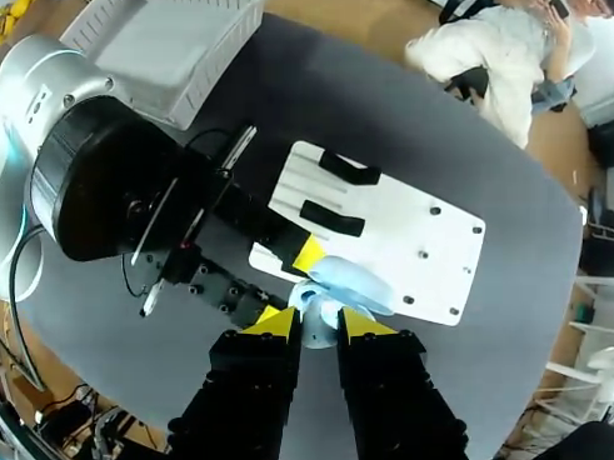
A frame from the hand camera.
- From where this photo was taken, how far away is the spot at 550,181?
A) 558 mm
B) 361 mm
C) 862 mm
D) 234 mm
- B
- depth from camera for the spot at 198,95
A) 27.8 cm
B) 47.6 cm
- A
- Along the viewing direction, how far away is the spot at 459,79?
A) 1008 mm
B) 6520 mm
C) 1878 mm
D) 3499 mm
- A
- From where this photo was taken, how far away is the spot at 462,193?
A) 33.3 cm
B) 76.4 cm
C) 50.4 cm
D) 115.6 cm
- A
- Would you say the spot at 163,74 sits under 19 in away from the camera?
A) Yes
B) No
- A
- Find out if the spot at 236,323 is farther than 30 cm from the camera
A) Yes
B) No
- B
